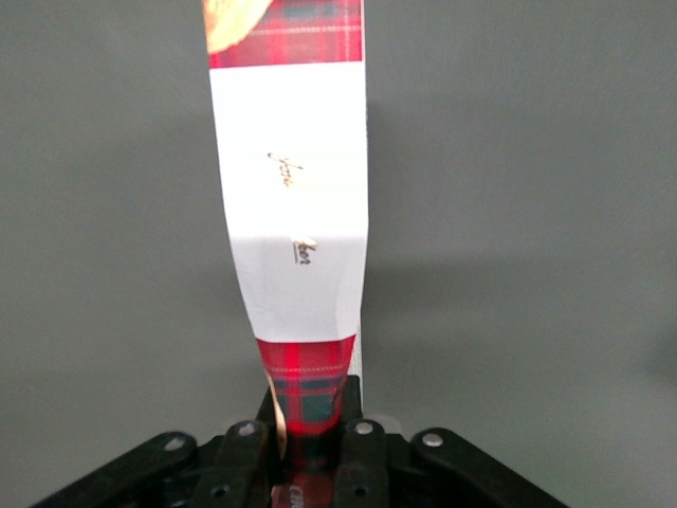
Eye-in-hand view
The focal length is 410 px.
Question: Work out how far the red cookie box at (295,212) is from the camera's viewpoint. Tell me briefly.
Answer: 106 millimeters from the camera.

Question: I'm trying to figure out how much farther back the spot at pixel (443,330) is than the spot at pixel (105,120). Any idea? Tell me briefly.
Answer: Something like 35 millimeters.

Question: Between the red cookie box at (295,212) and the spot at pixel (105,120), how far is it? Tell me briefly.
Answer: Just about 174 millimeters.

Question: Who's closer to the camera, the spot at pixel (341,425) or the spot at pixel (658,332)? Answer in a sentence.
Answer: The closer one is the spot at pixel (341,425).

Question: How far into the scene is the spot at pixel (606,143), counting from the camera? Tell me briefly.
Answer: Estimated at 228 millimeters.

